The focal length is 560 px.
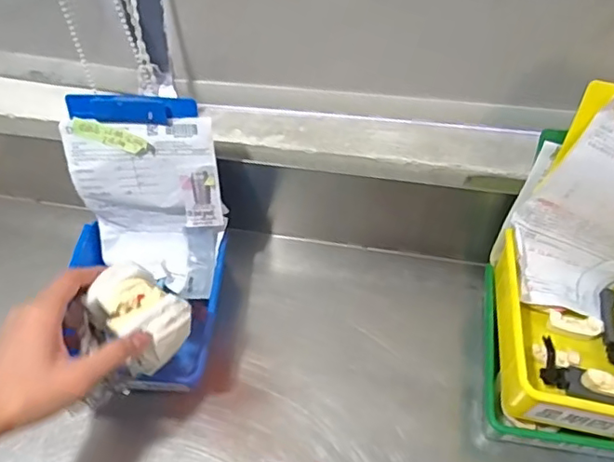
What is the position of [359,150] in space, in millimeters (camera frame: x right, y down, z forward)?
(54, -83, 579)

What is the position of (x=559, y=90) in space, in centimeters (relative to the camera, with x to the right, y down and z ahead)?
(23.1, -12.8, 51.4)

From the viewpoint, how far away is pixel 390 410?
1.748 ft

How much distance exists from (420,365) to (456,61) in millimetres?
296

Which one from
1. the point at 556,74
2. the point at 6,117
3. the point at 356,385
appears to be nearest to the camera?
the point at 556,74

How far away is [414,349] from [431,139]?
0.716 ft

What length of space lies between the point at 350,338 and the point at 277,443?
0.408 feet

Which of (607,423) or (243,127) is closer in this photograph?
(607,423)

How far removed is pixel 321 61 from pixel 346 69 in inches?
1.04

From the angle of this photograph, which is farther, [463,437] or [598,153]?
[463,437]

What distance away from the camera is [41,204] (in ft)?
2.254

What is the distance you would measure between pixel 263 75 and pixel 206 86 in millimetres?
60

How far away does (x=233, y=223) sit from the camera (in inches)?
25.63

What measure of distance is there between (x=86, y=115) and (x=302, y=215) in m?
0.263

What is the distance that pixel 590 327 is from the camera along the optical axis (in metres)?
0.519

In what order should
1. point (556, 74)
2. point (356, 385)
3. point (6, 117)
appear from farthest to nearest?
point (6, 117)
point (356, 385)
point (556, 74)

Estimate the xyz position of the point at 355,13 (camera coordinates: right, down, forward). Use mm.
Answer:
(44, -195, 505)

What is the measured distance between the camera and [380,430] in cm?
52.5

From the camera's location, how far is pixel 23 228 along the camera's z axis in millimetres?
674

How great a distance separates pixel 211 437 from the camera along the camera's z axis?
532 mm

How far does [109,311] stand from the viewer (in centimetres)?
46.5

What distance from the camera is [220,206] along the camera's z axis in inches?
21.94

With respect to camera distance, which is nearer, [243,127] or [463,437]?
[463,437]
